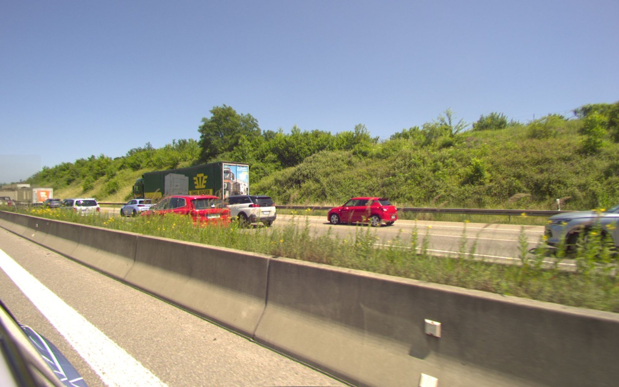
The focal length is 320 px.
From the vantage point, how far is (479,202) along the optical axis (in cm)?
2147

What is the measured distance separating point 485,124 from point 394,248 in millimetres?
31249

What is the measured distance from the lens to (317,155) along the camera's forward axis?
3875 cm

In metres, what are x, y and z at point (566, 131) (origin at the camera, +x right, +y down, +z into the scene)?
(21.14, -4.75, 25.95)

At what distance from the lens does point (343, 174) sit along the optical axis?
32894mm

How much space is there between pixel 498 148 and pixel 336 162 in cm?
1529

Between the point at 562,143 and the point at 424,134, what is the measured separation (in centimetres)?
1430

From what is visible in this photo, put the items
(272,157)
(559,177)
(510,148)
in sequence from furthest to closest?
(272,157) → (510,148) → (559,177)

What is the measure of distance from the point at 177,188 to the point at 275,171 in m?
16.1

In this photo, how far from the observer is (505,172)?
22.5m

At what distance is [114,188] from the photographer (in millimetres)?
73118

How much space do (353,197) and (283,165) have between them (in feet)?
54.0

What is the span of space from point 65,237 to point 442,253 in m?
10.4

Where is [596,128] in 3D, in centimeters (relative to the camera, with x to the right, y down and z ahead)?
(2187, -467, 2407)

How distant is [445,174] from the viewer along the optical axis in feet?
82.3

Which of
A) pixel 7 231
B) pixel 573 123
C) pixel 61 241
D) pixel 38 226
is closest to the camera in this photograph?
pixel 61 241

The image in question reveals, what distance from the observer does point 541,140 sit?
2561 centimetres

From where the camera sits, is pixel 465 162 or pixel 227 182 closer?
pixel 227 182

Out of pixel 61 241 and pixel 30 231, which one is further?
pixel 30 231

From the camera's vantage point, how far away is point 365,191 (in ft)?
92.2

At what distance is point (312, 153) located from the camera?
134 ft

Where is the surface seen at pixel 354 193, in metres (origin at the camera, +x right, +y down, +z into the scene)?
(4.42, 0.09, 28.66)

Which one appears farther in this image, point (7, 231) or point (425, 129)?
point (425, 129)
